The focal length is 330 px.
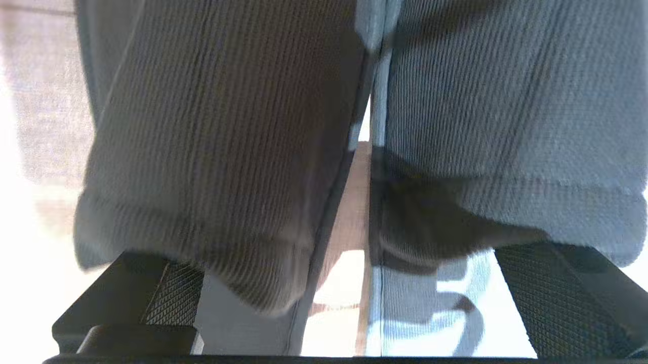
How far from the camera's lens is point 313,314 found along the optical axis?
0.157 m

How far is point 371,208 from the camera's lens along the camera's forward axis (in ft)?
0.458

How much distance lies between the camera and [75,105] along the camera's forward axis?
12.4cm

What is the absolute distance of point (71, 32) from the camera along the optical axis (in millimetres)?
116

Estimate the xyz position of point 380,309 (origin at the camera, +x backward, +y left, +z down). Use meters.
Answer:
(-0.148, -0.025, 0.058)

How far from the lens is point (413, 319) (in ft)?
0.471

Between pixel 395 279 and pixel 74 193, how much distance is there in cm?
14.0

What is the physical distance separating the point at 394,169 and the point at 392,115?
1.9 centimetres

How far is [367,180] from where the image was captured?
0.136 m

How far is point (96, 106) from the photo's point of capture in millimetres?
125

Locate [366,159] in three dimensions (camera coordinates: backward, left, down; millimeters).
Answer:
(-131, -16, -9)

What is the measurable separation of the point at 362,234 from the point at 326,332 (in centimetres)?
5.7

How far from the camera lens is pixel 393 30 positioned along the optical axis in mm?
108

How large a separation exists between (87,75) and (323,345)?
0.512ft

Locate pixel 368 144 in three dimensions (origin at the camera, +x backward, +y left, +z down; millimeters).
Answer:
(-123, -16, -14)

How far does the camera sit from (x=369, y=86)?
4.43 inches
